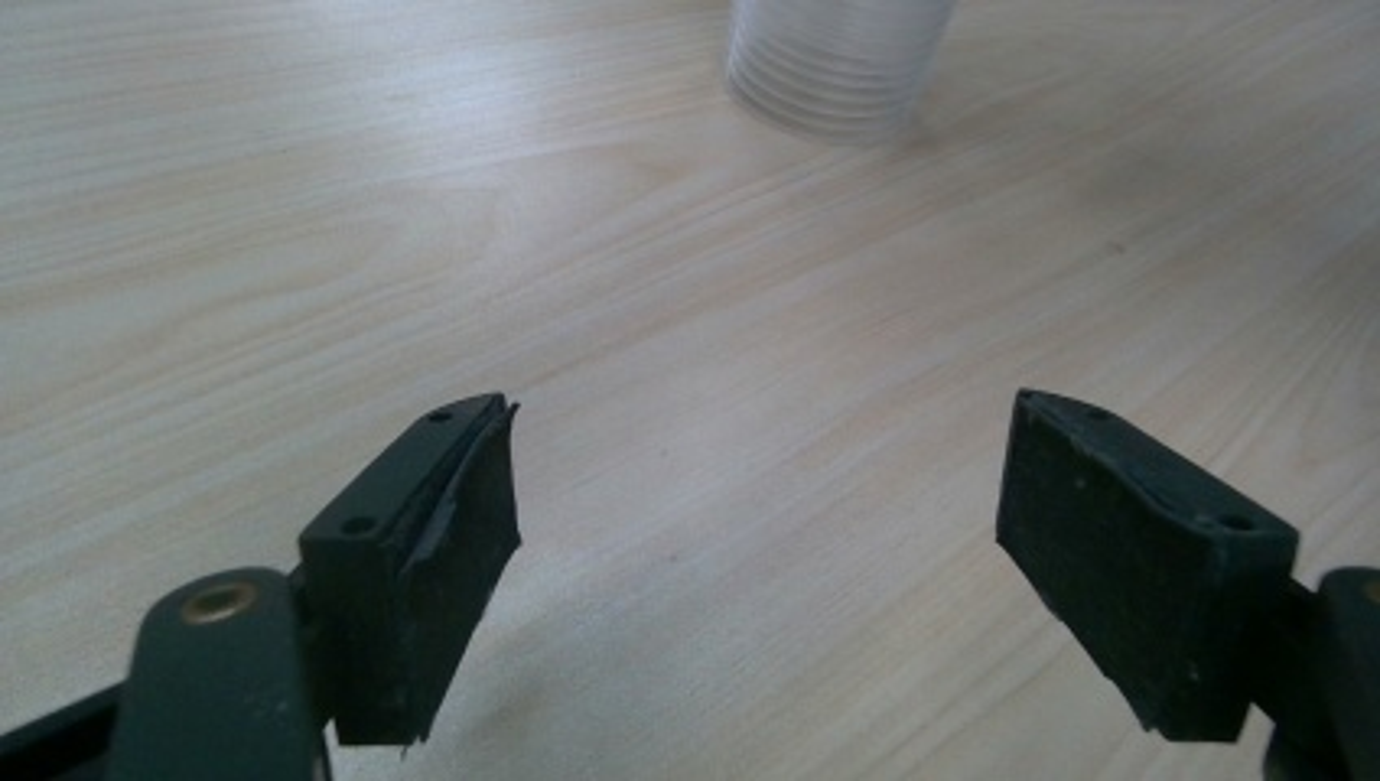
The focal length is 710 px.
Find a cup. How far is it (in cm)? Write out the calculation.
Location: (831, 56)
Edge pixels: (727, 71), (925, 71)
Size in the image = 925 - 727 = 198 px
Actual size: about 6.4 cm
Distance from the camera = focal length * actual size / size in the image = 710 * 6.4 / 198 = 22.9 cm
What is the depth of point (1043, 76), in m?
0.292
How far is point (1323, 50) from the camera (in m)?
0.361
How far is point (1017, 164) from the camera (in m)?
0.250
